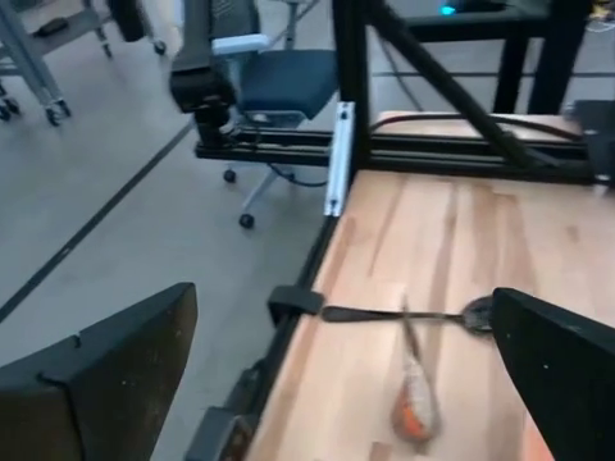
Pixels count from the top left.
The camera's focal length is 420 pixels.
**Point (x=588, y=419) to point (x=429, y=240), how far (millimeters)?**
I'd say 435 mm.

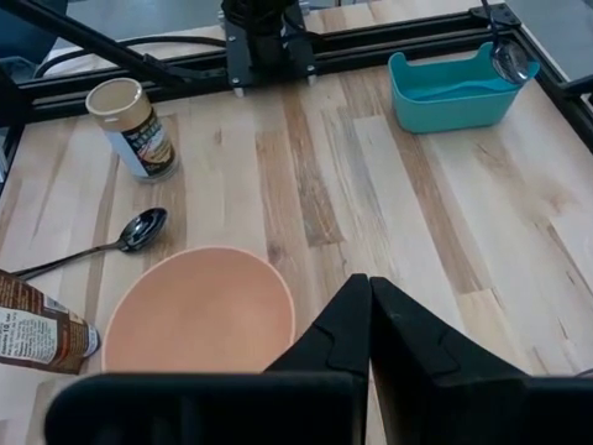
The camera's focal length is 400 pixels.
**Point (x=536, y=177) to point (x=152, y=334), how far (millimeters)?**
I'd say 440 mm.

